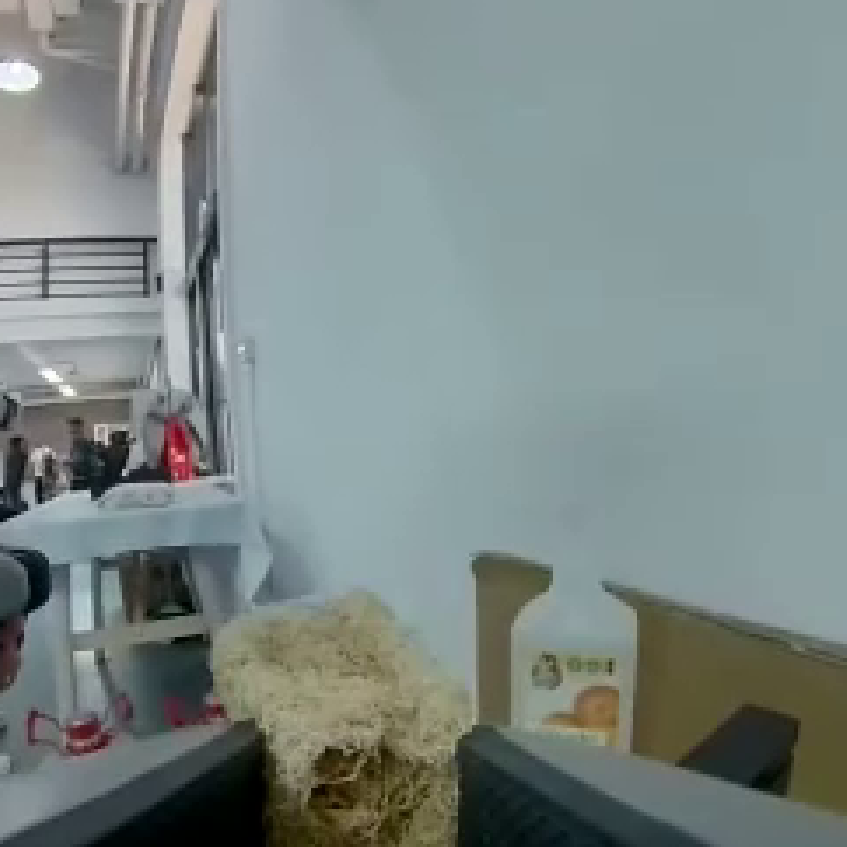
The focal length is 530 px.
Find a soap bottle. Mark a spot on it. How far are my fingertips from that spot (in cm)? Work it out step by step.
Where the fingertips would meet: at (339, 723), depth ≈ 10.7 cm
Soap bottle: at (572, 635), depth ≈ 37.0 cm
Ahead = object depth - fingertip depth = 37.0 - 10.7 = 26.3 cm
Right of the fingertips ≈ 15.6 cm
Down from the fingertips ≈ 6.6 cm
Straight-line distance = √(ahead² + right² + down²) = √(26.3² + 15.6² + 6.6²) = 31.3 cm
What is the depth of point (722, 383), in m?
0.401
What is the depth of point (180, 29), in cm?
374.7
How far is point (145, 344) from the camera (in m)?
6.557
